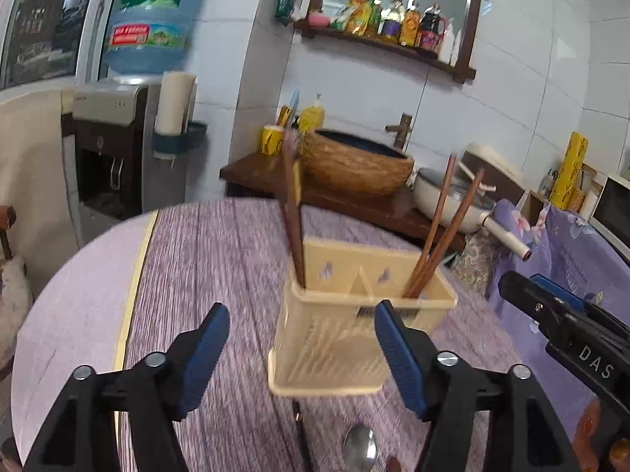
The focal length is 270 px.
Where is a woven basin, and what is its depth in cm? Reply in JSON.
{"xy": [347, 162], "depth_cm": 75.0}
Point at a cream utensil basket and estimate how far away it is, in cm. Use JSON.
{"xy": [324, 351], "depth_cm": 21.3}
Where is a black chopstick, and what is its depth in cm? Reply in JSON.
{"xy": [295, 403], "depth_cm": 24.9}
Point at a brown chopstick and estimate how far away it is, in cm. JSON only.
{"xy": [418, 268], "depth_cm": 25.3}
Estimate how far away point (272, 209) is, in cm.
61.6
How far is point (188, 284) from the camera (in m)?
0.361
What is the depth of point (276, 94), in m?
1.050
